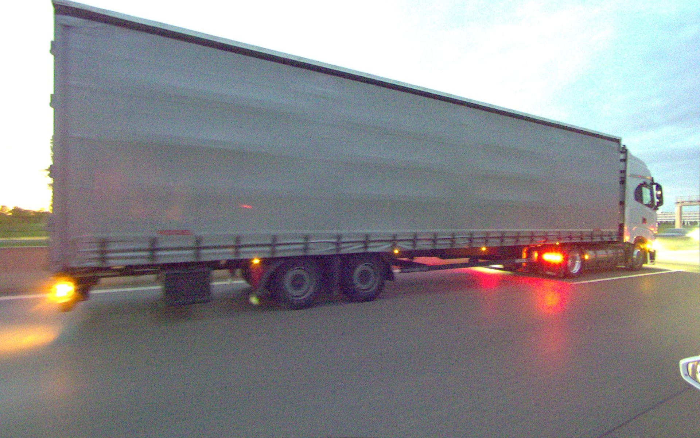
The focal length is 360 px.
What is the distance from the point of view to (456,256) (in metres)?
8.43

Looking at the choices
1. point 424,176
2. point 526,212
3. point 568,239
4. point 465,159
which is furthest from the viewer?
point 568,239

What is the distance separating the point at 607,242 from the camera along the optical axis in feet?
35.5

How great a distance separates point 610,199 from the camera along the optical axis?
35.5ft

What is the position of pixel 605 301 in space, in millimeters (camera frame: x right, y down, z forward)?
(4998, 1511, 7106)

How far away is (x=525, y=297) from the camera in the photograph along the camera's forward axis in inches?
290

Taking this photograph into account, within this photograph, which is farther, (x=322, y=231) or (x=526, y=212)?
(x=526, y=212)

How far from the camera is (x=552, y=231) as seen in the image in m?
9.23

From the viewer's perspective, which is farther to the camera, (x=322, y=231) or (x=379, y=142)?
(x=379, y=142)

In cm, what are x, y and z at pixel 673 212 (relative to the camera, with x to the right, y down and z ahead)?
(6791, -184, 7598)

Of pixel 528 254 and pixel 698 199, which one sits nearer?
pixel 528 254

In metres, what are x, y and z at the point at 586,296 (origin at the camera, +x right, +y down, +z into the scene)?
(4.99, 1.53, 7.67)

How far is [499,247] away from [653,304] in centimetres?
295

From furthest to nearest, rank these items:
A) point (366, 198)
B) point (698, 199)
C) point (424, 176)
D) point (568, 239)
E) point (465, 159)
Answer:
point (698, 199) > point (568, 239) > point (465, 159) > point (424, 176) > point (366, 198)

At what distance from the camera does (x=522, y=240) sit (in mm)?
8712

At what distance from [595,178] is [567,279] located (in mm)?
3384

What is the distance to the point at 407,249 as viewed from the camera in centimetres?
692

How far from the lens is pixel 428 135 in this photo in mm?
7172

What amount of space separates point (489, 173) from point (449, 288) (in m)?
2.66

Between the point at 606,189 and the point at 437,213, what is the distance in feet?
22.5

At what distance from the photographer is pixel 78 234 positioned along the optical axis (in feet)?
14.4

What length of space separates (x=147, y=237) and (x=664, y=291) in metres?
10.6

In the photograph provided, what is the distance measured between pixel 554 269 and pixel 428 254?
13.9 ft
